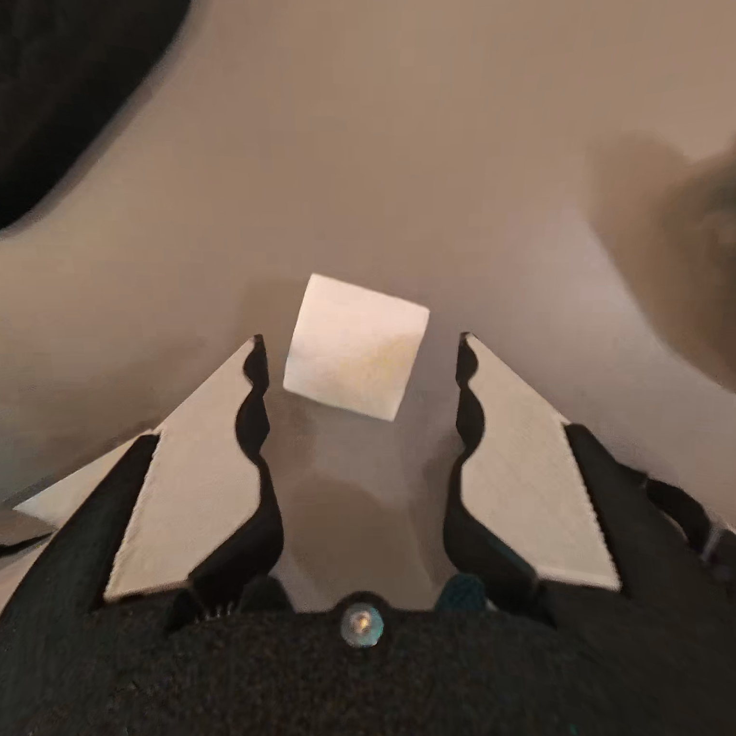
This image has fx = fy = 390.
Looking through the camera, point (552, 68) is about 18.3 cm away.
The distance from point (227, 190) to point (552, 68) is 16.2 cm.
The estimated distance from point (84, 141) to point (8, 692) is 20.9 cm.
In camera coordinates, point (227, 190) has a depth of 18.7 cm.
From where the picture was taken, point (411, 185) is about 19.0 cm away.
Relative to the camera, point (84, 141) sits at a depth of 17.6 cm.
